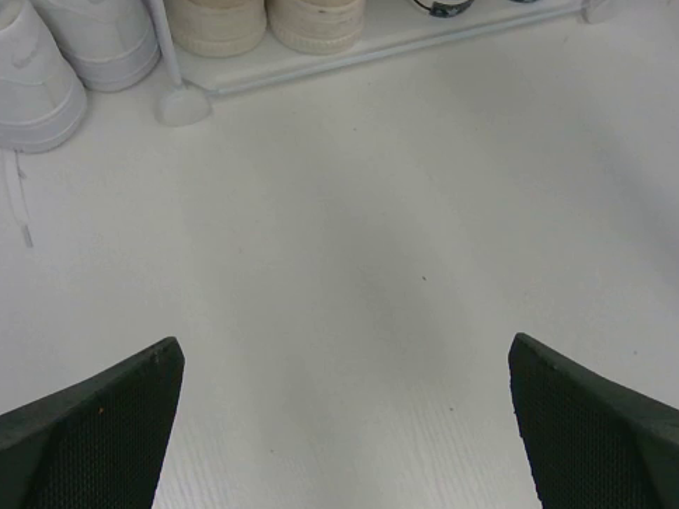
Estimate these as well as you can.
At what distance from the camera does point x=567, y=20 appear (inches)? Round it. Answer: Approx. 21 inches
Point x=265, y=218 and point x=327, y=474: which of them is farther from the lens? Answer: Point x=265, y=218
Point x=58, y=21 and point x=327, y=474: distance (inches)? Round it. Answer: Approx. 14 inches
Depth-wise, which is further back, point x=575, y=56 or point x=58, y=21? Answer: Point x=575, y=56
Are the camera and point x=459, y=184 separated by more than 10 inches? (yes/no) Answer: Yes
